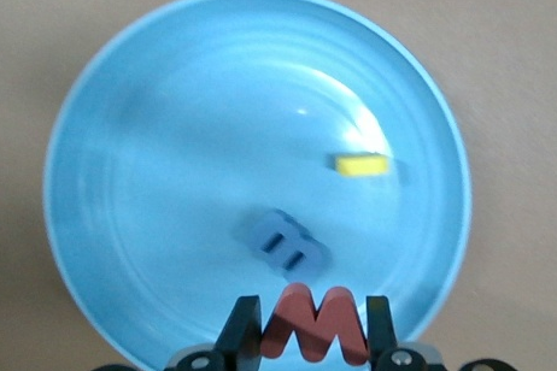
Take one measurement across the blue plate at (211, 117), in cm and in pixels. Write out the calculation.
Actual size ≈ 19.4 cm
Opposite edges: (44, 200), (462, 145)
Size in pixels = √((462 − 44)² + (200 − 145)²) = 422 px
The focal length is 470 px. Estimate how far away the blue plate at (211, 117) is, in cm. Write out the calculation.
Distance = focal length × actual size / size in pixels = 470 × 19.4 / 422 = 21.6 cm
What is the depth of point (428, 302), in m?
0.223
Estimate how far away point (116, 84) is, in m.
0.217
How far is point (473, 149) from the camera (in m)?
0.240
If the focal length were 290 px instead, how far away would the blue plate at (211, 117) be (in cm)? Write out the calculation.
Distance = focal length × actual size / size in pixels = 290 × 19.4 / 422 = 13.3 cm
